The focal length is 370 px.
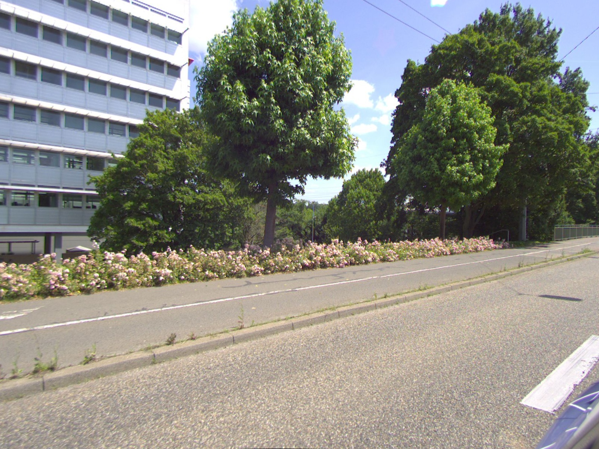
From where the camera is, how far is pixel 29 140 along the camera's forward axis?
2974 centimetres

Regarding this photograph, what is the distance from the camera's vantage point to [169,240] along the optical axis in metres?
24.8

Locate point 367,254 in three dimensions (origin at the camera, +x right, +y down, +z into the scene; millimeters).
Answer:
(2161, 942, 12056)

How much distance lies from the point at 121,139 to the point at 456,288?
1351 inches

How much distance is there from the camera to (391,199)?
26402 mm

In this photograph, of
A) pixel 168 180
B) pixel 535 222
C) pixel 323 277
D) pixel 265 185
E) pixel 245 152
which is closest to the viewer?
pixel 323 277

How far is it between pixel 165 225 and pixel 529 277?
56.8 ft

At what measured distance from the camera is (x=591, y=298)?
25.4 feet

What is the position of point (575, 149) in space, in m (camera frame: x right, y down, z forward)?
(15.92, -4.18, 22.22)

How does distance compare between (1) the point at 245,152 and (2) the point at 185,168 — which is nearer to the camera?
(1) the point at 245,152

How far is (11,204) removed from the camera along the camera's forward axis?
29.1m

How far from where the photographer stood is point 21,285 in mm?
5907

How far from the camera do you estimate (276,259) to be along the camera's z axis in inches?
376

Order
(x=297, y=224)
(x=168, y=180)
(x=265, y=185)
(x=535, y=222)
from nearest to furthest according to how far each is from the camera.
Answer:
(x=265, y=185) < (x=168, y=180) < (x=535, y=222) < (x=297, y=224)

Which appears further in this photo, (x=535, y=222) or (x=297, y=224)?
(x=297, y=224)

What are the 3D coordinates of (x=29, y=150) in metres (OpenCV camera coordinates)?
(-22.39, -5.92, 29.70)

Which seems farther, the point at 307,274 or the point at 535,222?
the point at 535,222

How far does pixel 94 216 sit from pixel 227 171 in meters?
14.7

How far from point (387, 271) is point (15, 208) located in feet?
105

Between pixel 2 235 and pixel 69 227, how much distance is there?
59.3 ft

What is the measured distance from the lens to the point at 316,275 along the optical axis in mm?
9280

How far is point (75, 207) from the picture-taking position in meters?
32.1

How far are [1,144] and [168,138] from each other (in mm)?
16024
